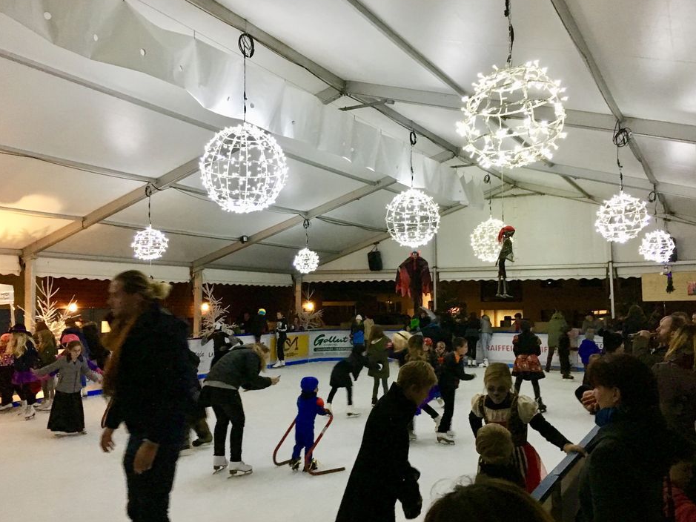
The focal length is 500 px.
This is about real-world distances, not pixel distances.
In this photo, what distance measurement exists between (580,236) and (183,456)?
10.6 m

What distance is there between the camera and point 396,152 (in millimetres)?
6302

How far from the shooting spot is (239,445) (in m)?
3.96

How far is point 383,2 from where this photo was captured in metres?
3.22

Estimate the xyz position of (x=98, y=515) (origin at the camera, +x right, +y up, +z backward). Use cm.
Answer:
(-161, -164, -326)

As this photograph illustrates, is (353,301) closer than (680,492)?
No

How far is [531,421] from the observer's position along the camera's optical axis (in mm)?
2412

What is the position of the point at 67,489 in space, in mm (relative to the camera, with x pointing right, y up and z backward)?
(-2090, -1700, -3772)

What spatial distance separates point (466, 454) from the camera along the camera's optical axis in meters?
4.47

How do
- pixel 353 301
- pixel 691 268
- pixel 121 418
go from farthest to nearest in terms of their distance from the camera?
pixel 353 301 → pixel 691 268 → pixel 121 418

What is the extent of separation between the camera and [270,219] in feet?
35.1

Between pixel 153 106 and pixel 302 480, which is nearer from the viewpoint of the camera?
pixel 302 480

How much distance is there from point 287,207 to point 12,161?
5.00 metres

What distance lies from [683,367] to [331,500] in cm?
231

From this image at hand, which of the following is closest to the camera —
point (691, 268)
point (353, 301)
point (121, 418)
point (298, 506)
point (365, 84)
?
point (121, 418)

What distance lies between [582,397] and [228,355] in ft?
8.87

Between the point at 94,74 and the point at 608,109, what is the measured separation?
15.5 ft

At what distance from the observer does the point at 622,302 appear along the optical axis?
472 inches

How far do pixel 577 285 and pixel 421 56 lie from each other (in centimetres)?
1345

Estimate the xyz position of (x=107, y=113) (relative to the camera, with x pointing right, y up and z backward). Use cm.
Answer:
(-264, 162, -554)

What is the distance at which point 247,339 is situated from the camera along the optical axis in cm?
1109

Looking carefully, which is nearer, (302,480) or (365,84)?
(302,480)

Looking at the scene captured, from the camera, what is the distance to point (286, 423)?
579 cm
